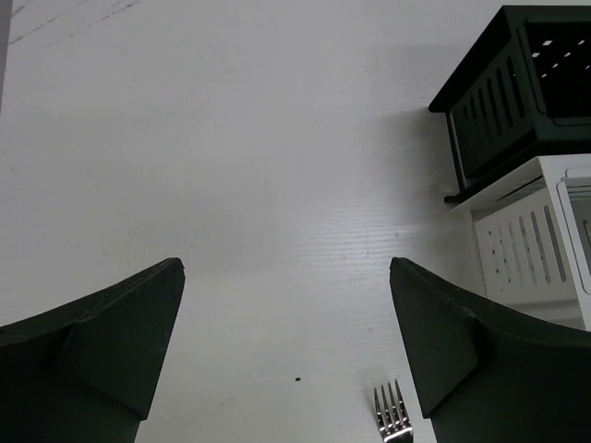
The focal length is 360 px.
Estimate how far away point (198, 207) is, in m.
0.333
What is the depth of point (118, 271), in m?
0.314
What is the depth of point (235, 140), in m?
0.353
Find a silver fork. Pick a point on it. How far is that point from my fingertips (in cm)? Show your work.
Where the fingertips would meet: at (283, 266), depth ~ 14.9 cm
Silver fork: at (392, 417), depth ~ 29.8 cm
Ahead = object depth - fingertip depth = 29.8 - 14.9 = 14.9 cm
Right of the fingertips ~ 8.5 cm
Down from the fingertips ~ 14.3 cm
Distance = sqrt(ahead**2 + right**2 + down**2) = sqrt(14.9**2 + 8.5**2 + 14.3**2) = 22.3 cm
